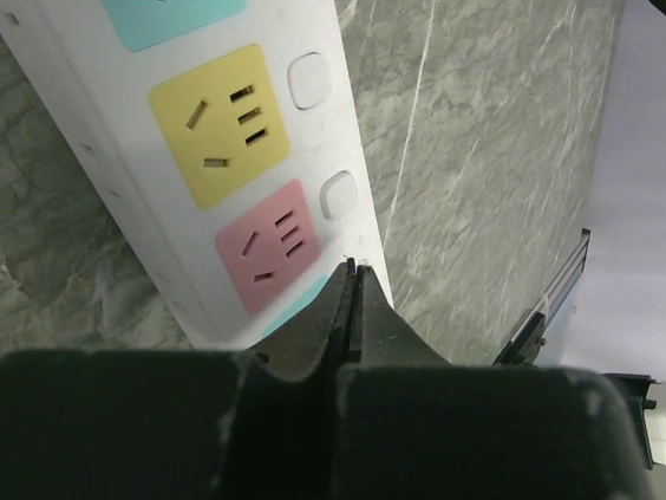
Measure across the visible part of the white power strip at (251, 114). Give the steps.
Real size: about 8.1 cm
Edges: (72, 150), (350, 95)
Size in the image = sqrt((350 - 72)^2 + (150 - 95)^2) = 283 px
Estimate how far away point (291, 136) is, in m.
0.14
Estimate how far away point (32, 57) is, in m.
0.09
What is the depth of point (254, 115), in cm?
12.7
